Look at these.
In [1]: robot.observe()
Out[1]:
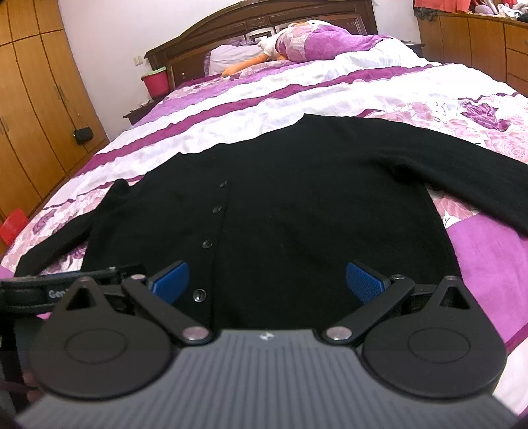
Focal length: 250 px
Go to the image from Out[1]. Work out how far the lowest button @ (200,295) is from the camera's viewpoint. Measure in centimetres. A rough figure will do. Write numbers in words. twenty centimetres
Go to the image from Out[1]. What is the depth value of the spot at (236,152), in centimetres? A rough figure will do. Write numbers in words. forty-one centimetres
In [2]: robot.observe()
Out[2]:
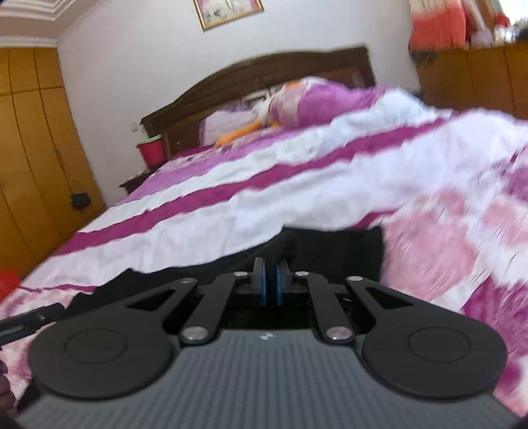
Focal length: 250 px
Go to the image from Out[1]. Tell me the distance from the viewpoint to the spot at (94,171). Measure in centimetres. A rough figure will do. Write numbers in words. sixty-seven centimetres
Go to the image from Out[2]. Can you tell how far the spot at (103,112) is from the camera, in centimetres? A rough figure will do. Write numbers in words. two hundred three centimetres
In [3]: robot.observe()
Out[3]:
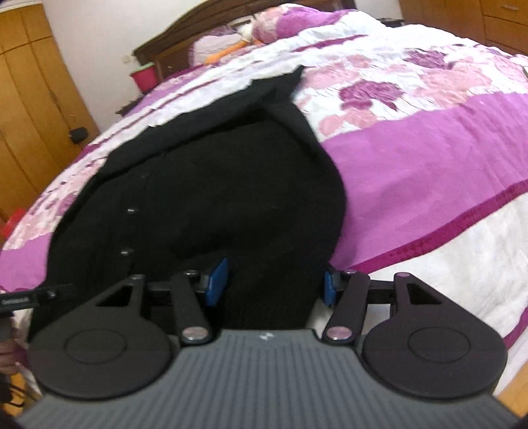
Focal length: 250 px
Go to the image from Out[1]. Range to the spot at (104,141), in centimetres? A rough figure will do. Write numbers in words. two hundred thirty-two centimetres
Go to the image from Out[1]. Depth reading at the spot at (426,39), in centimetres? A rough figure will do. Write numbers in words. one hundred fifty-six centimetres
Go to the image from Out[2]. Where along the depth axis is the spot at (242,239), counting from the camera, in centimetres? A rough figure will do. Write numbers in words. thirty-four centimetres
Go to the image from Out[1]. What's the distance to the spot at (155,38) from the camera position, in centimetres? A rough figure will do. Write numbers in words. one hundred seventy-seven centimetres
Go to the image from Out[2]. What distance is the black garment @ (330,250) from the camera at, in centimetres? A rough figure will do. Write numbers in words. twenty-four centimetres
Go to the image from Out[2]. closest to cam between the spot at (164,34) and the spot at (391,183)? the spot at (391,183)
